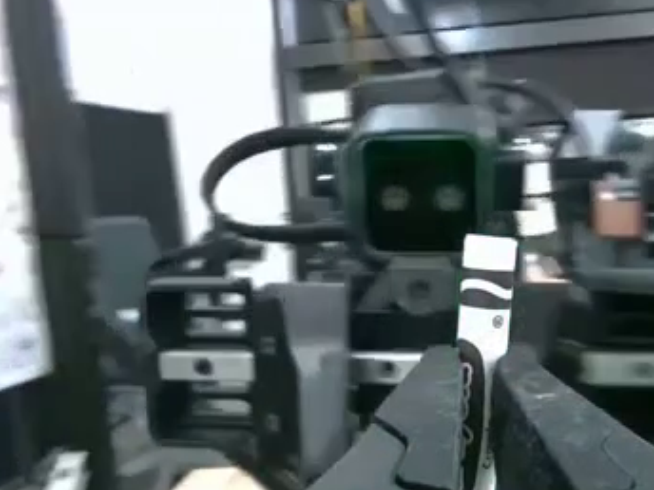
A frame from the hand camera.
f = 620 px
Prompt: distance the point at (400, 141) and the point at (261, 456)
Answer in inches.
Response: about 4.2 inches

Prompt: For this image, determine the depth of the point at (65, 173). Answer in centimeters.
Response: about 56.8 centimeters

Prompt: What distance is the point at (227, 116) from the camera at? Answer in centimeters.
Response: about 428.8 centimeters

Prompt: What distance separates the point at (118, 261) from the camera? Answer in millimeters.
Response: about 2581 millimeters

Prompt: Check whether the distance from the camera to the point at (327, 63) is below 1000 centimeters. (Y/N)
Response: Y

